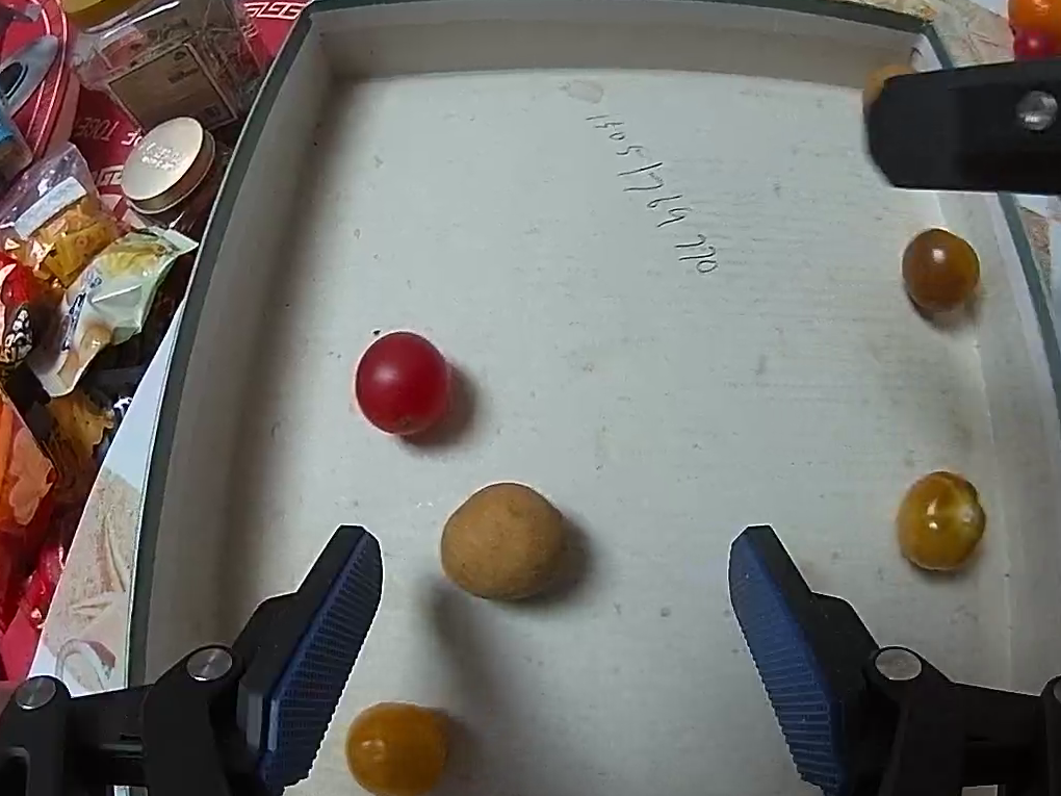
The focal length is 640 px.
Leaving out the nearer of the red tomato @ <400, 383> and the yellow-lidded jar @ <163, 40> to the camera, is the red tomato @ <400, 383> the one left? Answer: No.
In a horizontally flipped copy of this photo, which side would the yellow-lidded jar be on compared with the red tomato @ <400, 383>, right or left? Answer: Right.
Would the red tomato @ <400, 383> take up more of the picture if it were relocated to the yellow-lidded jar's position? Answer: No.
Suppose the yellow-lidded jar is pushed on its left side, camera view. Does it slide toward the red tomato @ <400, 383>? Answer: Yes.
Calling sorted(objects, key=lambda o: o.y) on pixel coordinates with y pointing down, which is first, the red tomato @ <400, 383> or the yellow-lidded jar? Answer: The yellow-lidded jar.
